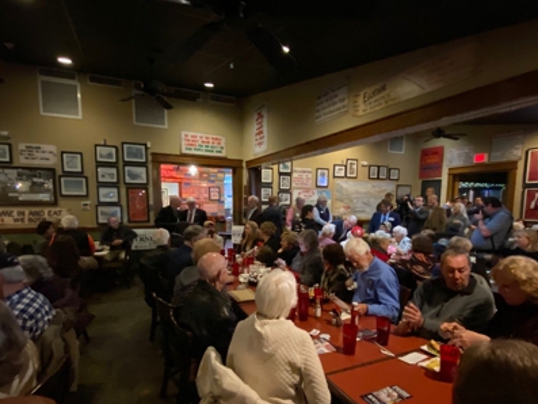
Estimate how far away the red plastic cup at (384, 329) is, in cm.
192.0
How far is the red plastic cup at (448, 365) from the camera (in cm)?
153.1
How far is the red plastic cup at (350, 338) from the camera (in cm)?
179.9
